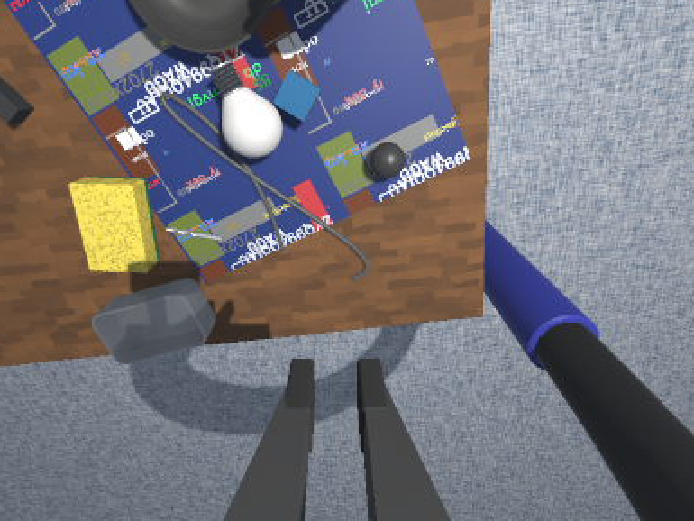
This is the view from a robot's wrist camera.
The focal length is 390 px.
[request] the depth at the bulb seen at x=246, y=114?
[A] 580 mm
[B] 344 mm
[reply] [B] 344 mm
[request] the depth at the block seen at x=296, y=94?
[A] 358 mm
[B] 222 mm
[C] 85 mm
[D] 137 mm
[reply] [A] 358 mm
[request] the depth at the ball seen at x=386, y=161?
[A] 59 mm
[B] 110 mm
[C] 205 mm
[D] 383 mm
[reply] [D] 383 mm
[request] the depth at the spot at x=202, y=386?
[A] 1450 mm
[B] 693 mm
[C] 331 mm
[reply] [A] 1450 mm
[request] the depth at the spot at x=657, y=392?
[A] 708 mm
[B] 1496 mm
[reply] [B] 1496 mm
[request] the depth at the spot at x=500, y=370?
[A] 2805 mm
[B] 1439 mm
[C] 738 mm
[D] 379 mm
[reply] [B] 1439 mm
